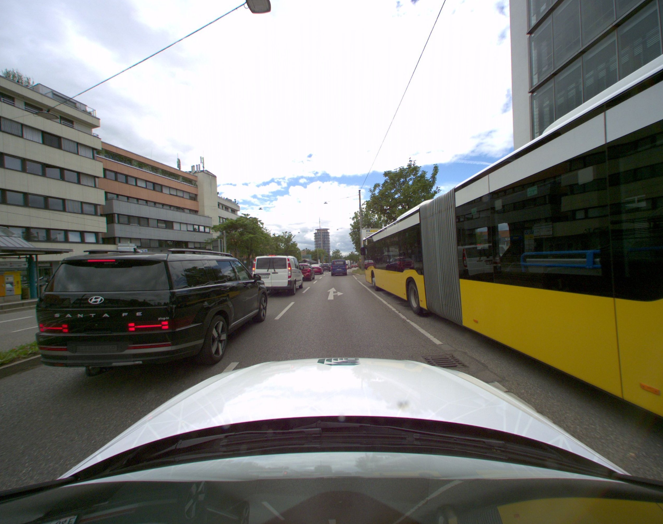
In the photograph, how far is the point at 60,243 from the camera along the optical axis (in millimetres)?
31696

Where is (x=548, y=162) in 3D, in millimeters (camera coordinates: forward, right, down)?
(2639, 2285, -1029)

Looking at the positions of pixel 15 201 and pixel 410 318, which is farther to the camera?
pixel 15 201

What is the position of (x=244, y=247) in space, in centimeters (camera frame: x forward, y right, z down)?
(5739, -1949, -313)

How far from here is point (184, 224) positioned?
178 feet

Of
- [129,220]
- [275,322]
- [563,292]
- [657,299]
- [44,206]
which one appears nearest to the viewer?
[657,299]

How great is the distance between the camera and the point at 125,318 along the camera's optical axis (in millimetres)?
2802

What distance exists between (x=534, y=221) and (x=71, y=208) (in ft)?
154

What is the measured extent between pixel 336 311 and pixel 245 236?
44.5m

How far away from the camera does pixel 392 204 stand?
1521cm

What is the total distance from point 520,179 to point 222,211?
7605 cm

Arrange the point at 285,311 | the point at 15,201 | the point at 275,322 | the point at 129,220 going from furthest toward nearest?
the point at 129,220, the point at 15,201, the point at 285,311, the point at 275,322

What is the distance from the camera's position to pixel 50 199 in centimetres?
3102

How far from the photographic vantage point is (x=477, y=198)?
3.89 m

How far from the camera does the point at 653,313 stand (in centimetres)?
185

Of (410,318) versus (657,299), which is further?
(410,318)

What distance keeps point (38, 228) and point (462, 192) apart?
44.1 meters

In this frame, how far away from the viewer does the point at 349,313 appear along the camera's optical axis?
7.69 metres

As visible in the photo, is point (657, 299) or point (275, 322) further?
point (275, 322)

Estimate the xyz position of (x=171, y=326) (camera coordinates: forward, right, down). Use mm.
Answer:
(3081, -1916, 761)

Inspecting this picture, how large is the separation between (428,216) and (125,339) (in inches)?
224

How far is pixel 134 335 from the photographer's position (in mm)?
2907

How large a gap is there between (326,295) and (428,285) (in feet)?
21.0
